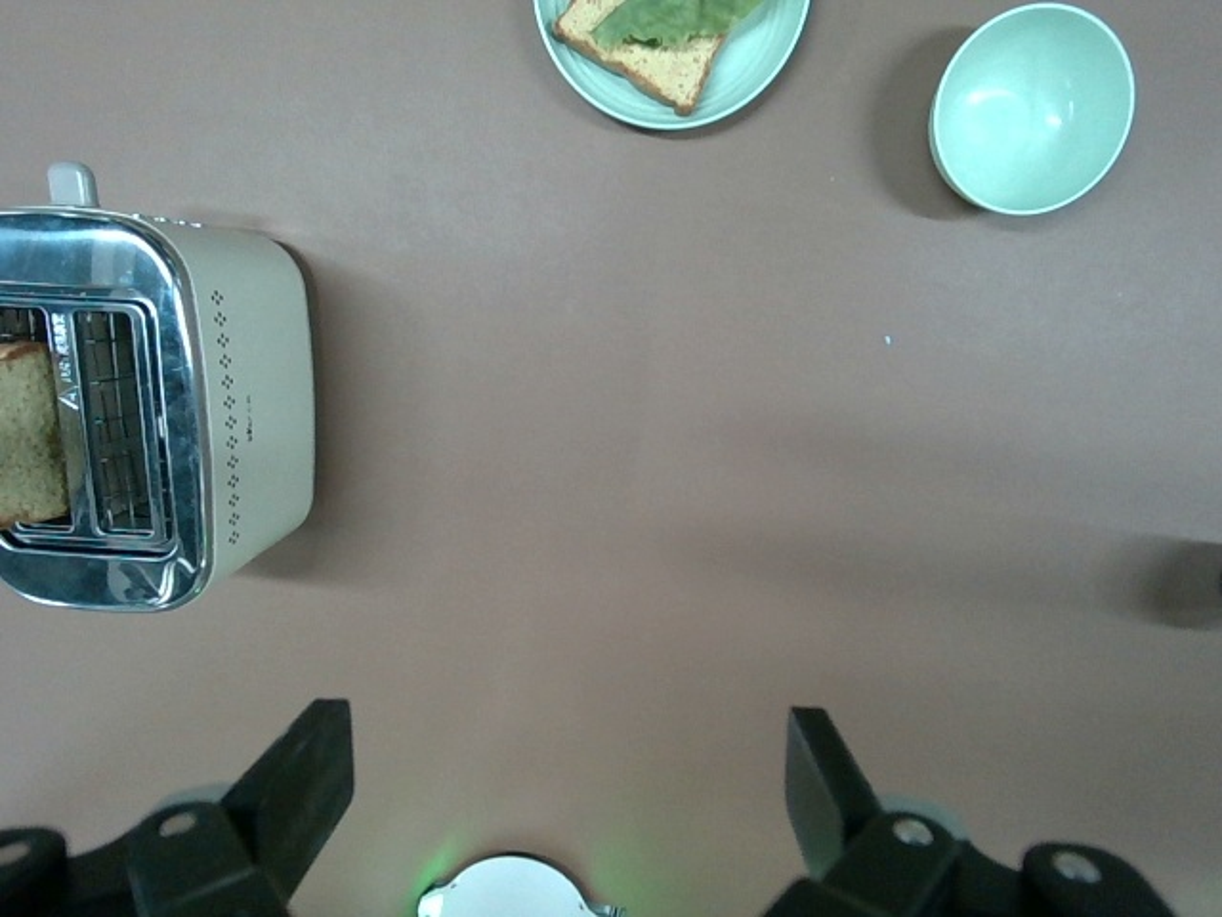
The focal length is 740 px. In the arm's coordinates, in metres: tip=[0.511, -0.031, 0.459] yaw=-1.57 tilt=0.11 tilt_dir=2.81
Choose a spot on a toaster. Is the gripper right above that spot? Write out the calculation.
Toaster: at (172, 323)
Where the gripper would land: (623, 437)
Offset right in the image ≈ -0.260 m
Offset up in the image ≈ 0.098 m
Image right, in the arm's axes = (cos(yaw), sin(yaw)) = (cos(-1.57), sin(-1.57)) = (0.001, -1.000)
Image up, in the arm's axes = (-sin(yaw), cos(yaw)) = (1.000, 0.001)
Move = offset right × image right + offset up × image up = -0.260 × (0.001, -1.000) + 0.098 × (1.000, 0.001) = (0.098, 0.260) m
New position = tip + move = (0.511, -0.031) + (0.098, 0.260) = (0.609, 0.229) m
Length of the move = √(0.098² + 0.260²) = 0.278 m
Lined up (within 0.02 m)? 0.278 ≥ 0.02, so no
